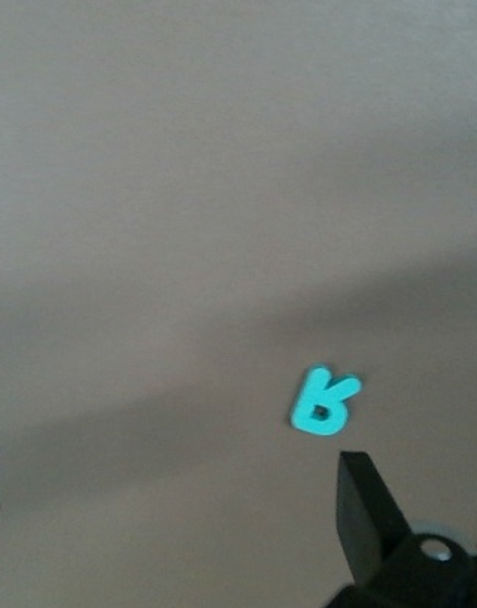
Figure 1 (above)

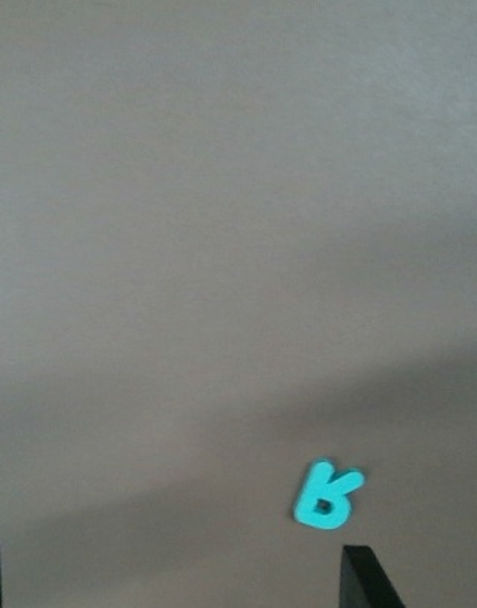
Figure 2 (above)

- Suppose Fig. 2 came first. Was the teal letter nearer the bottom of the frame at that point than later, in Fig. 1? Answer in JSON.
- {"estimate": "yes"}
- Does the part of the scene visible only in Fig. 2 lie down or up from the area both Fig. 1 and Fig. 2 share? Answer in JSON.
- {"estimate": "up"}
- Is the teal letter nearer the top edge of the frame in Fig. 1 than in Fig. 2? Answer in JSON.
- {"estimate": "yes"}
